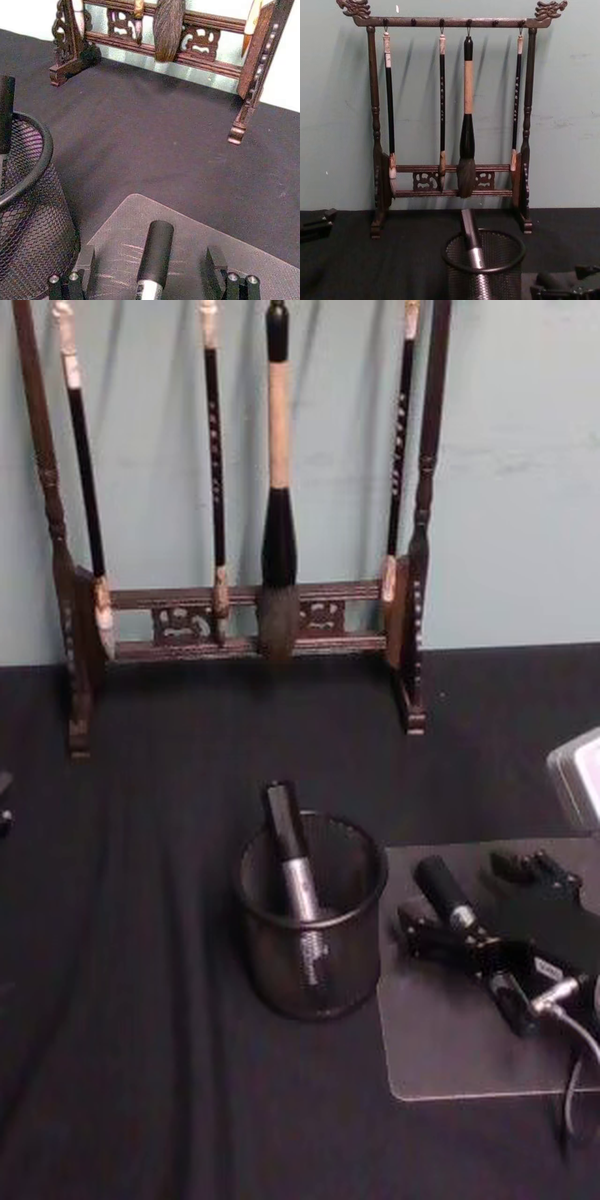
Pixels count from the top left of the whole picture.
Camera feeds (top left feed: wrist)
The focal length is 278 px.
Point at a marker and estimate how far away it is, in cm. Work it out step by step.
Position in the image: (156, 251)
Edges: (140, 264), (168, 269)
Size in pixels = √((168 - 140)² + (269 - 264)²) = 28 px
Physical size ≈ 1.9 cm
Depth = focal length · physical size / size in pixels = 278 · 1.9 / 28 = 18.9 cm
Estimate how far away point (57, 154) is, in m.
0.286
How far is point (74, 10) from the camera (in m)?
0.336
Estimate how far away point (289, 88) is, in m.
0.329
